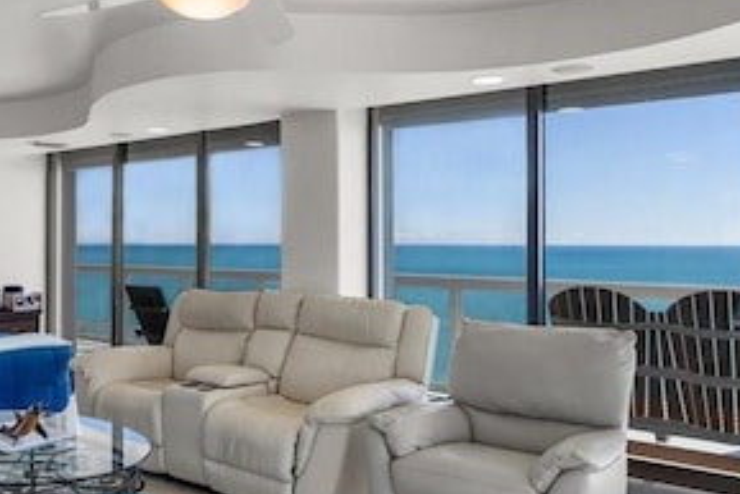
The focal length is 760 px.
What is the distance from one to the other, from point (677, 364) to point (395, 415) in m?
1.62

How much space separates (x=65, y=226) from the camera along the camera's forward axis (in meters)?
7.42

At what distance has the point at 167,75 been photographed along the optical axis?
3958 millimetres

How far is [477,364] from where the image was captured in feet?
11.9

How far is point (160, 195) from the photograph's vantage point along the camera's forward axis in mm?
6601

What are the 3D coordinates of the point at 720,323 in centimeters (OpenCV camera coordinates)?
(173, 38, 393)

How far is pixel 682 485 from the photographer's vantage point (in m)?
4.06

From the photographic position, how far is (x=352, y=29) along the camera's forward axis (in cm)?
385

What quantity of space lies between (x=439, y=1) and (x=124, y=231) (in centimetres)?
430

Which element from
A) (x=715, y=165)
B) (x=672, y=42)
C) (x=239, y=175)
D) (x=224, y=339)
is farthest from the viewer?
(x=239, y=175)

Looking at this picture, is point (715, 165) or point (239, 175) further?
point (239, 175)

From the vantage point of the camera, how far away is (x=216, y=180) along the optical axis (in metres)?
6.14

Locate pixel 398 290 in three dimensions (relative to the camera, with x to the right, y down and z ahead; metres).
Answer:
(0.17, 0.29, 5.19)

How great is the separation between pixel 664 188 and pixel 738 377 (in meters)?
1.02

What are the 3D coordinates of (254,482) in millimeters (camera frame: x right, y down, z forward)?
(-582, 1161, 3745)

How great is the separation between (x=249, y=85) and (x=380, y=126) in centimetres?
122

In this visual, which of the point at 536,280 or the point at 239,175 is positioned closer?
the point at 536,280

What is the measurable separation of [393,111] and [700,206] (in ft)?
6.46

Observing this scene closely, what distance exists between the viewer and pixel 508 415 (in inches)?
139

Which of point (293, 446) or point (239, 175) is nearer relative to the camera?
point (293, 446)

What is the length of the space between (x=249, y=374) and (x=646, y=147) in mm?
2539

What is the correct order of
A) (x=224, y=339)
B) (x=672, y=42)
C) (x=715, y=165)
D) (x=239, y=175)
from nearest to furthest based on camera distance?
1. (x=672, y=42)
2. (x=715, y=165)
3. (x=224, y=339)
4. (x=239, y=175)

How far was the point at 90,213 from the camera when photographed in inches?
285
